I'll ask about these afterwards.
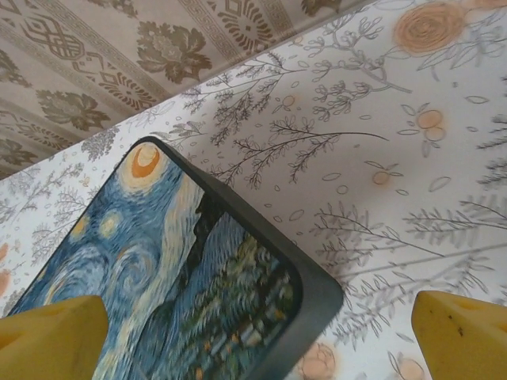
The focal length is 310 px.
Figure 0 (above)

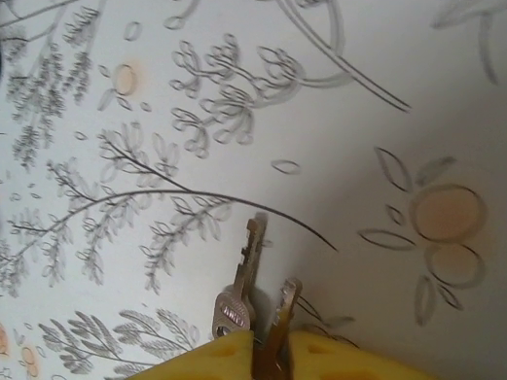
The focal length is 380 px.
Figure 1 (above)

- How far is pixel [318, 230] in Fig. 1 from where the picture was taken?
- 8.6 centimetres
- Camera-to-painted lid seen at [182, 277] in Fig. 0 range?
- 12.8 centimetres
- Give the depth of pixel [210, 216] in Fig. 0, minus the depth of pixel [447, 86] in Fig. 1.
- 6.2 centimetres
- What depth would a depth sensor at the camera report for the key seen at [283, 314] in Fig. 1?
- 9.2 centimetres
